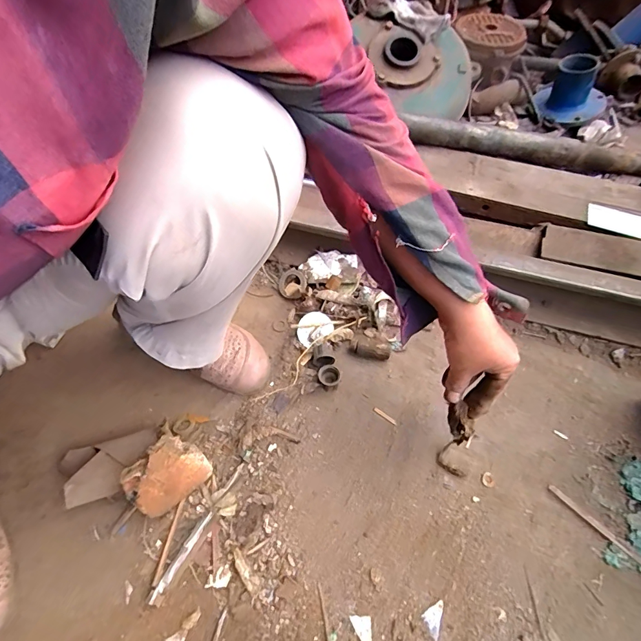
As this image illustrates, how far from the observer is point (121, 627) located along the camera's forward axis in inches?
15.97

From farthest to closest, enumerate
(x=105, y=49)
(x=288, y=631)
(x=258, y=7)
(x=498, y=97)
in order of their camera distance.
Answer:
(x=498, y=97) → (x=288, y=631) → (x=258, y=7) → (x=105, y=49)

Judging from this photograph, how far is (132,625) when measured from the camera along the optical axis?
0.406 metres

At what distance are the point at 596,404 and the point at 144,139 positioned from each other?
64.3cm

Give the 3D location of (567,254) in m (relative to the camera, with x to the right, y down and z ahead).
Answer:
(0.408, -0.109, 0.654)

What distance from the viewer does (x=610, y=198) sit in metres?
0.754

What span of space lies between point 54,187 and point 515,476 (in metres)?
0.556

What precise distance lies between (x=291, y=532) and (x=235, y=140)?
0.418m

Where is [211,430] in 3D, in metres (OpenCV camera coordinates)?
(-0.142, 0.144, 0.517)

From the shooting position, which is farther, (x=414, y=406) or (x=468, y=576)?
(x=414, y=406)

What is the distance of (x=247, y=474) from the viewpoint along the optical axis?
1.597ft

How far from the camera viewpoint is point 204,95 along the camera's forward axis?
0.212m

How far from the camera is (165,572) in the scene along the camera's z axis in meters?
0.426

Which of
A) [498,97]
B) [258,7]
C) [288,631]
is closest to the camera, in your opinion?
[258,7]

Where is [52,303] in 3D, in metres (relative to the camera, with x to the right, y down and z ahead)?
(-0.237, -0.015, 0.350)

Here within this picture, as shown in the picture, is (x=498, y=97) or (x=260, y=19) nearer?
(x=260, y=19)

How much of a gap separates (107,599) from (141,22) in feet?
1.683

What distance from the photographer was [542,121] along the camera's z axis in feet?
3.045

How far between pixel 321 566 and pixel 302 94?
1.498 feet

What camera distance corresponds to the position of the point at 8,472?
18.90 inches

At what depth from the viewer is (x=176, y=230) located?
224 millimetres

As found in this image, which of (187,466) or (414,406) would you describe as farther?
(414,406)

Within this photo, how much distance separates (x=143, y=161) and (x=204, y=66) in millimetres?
63
